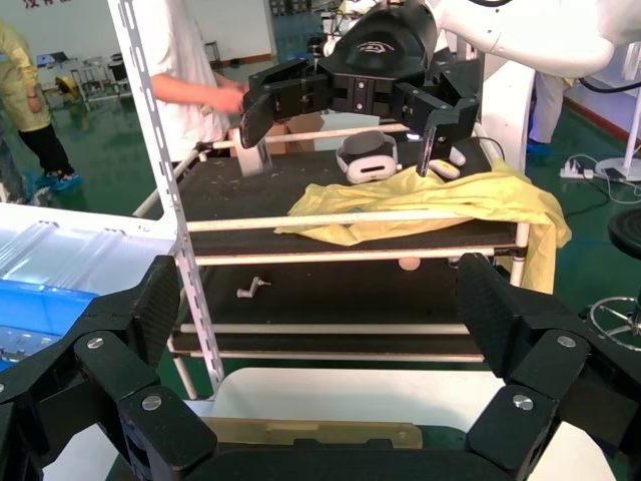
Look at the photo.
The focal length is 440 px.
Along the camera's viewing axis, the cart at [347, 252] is 1.13 m out.
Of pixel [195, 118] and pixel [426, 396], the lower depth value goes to pixel [426, 396].
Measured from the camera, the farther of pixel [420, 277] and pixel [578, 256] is pixel [578, 256].
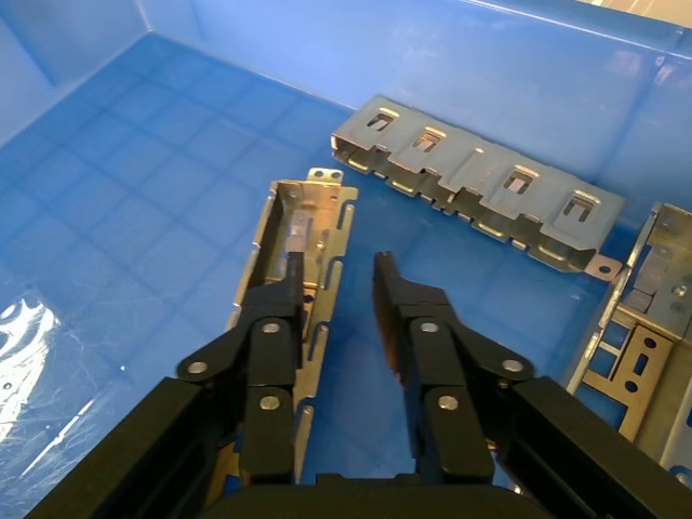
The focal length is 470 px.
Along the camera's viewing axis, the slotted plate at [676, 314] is 0.17 m out.
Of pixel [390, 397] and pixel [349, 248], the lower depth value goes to pixel [390, 397].
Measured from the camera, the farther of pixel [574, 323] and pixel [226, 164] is pixel [226, 164].
